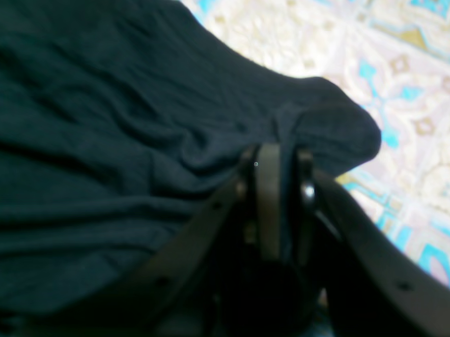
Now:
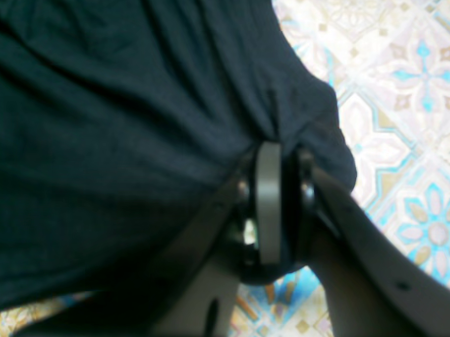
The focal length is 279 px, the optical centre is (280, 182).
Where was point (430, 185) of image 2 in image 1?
[425, 249]
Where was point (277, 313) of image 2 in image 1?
out of view
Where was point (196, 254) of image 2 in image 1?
on the gripper
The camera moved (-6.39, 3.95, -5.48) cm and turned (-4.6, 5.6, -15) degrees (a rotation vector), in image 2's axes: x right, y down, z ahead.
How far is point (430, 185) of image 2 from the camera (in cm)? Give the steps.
Same point in image 1: (425, 249)
Lens distortion: small
With the camera's turn undone = (425, 249) rotated by (4.6, -5.6, 15) degrees = (372, 253)
Parallax in y = 253 - 185 = 68 px
Pixels from centre = 253 - 182 = 71 px
Depth = (focal length · move down - pixels from centre · move ahead) / parallax = (279 · 3.95 - 71 · (-5.48)) / 68 = (1102.05 - (-389.08)) / 68 = 1491.13 / 68 = 21.9 cm
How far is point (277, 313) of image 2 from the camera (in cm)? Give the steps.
Same point in image 1: out of view, so can't triangulate
Depth ≈ 19.3 cm
